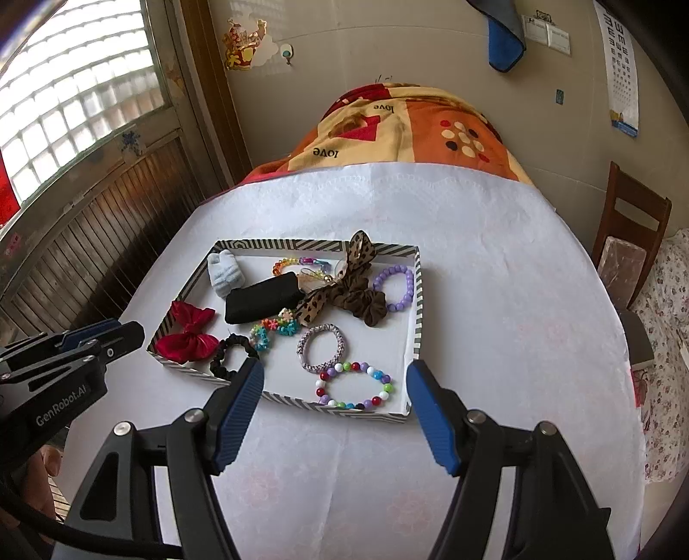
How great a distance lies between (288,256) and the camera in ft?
1.344

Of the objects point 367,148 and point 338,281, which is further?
point 367,148

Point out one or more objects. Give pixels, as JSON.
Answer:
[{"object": "bead bracelet", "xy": [383, 379]}]

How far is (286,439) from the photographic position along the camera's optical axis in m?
0.235

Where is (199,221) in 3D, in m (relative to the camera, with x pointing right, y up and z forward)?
(-0.302, 0.164, 0.528)

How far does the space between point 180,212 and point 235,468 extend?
67.2cm

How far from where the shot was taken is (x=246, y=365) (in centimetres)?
10.7

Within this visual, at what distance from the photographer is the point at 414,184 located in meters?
0.425

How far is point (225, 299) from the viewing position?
1.117ft

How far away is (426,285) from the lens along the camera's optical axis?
34.3 centimetres

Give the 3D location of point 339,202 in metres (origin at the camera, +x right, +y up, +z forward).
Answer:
(0.012, 0.161, 0.445)

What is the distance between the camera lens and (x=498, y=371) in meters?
0.247

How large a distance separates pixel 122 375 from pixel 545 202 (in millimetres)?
820

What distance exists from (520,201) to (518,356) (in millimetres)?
316

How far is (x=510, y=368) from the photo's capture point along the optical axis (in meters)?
0.246

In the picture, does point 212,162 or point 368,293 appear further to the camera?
point 212,162

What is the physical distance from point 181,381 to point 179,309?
0.332ft

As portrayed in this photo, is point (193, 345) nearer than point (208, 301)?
Yes
